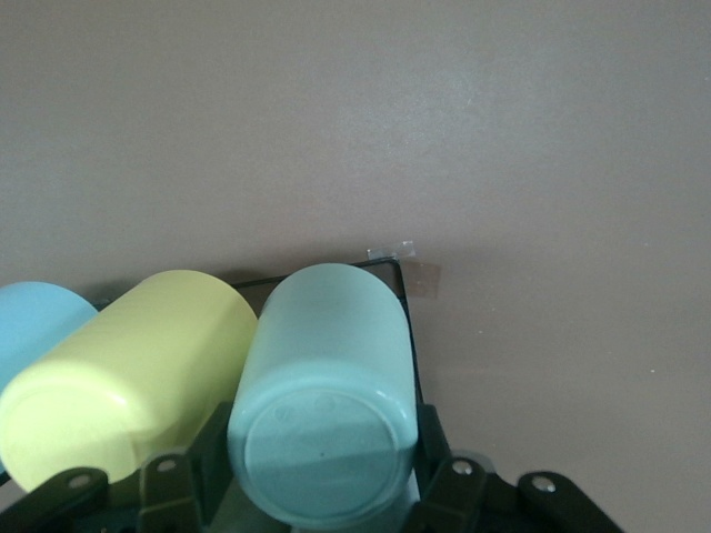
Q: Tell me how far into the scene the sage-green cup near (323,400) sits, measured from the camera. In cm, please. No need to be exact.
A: 12 cm.
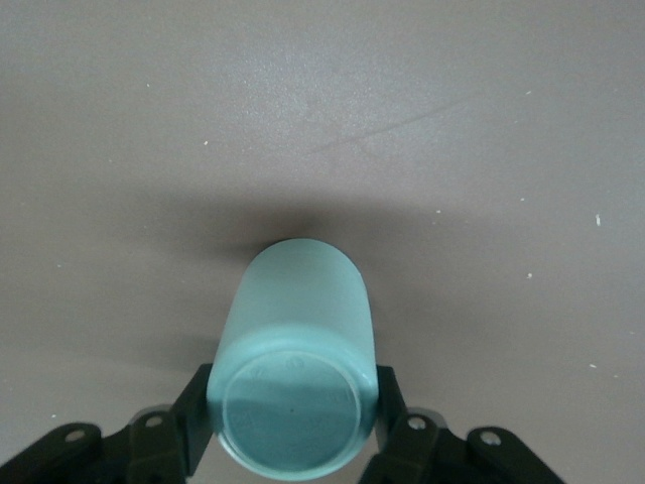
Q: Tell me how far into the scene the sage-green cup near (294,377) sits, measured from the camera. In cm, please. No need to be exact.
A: 12 cm.
